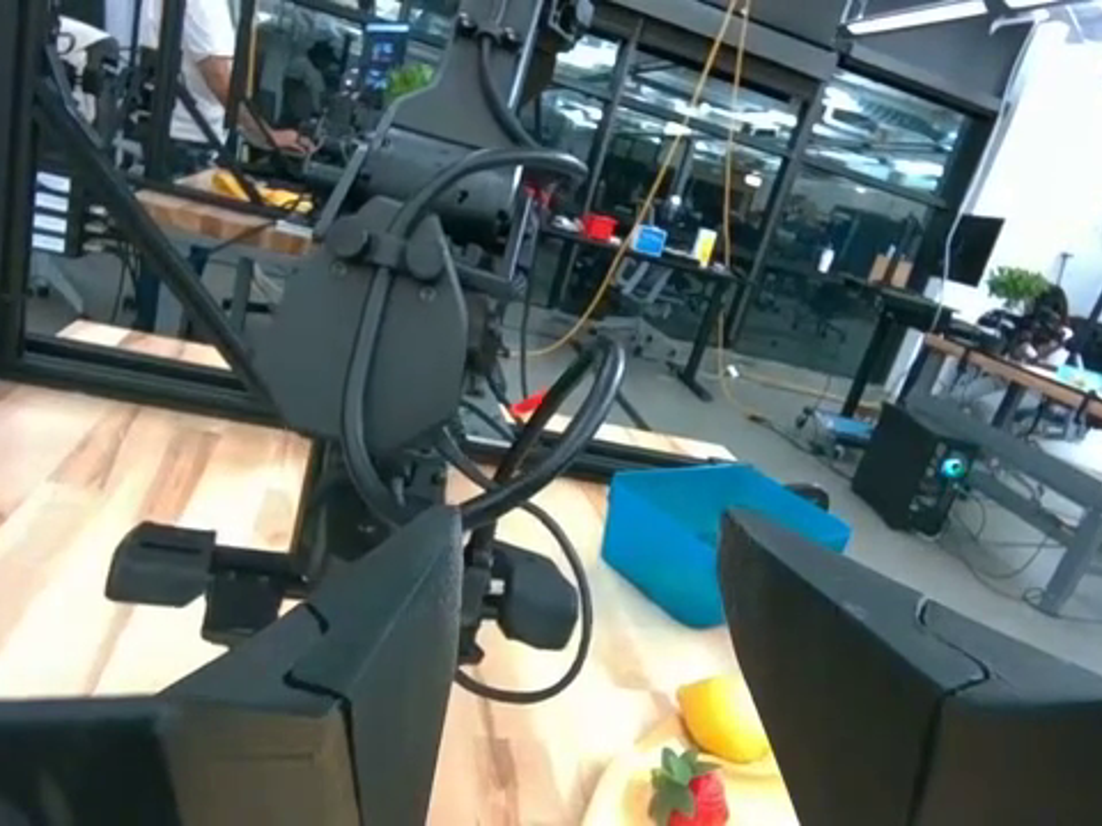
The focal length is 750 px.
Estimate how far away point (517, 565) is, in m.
0.320
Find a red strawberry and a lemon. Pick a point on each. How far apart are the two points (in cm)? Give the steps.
Red strawberry: at (692, 788), depth: about 34.1 cm
Lemon: at (722, 721), depth: about 40.4 cm
Difference across the image: about 2.9 cm
Depth difference = 40.4 - 34.1 = 6.3 cm
Total distance = sqrt(difference across the image^2 + depth difference^2) = sqrt(2.9^2 + 6.3^2) = 6.9 cm
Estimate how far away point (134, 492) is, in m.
0.492
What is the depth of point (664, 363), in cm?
497.3
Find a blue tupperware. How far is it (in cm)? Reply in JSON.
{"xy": [692, 492], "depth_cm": 63.4}
